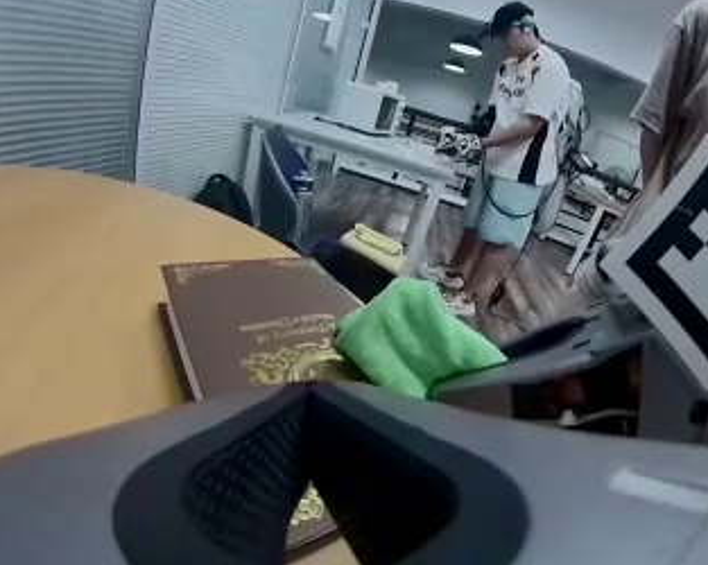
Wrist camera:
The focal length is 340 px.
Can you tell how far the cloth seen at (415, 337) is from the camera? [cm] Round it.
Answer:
22 centimetres
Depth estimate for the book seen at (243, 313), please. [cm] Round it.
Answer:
24 centimetres
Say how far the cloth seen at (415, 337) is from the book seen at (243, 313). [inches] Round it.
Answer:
5 inches
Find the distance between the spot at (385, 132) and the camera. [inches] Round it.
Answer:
77 inches
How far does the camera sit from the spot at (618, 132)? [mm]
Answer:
3472 millimetres
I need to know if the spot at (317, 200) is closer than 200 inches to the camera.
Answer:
yep
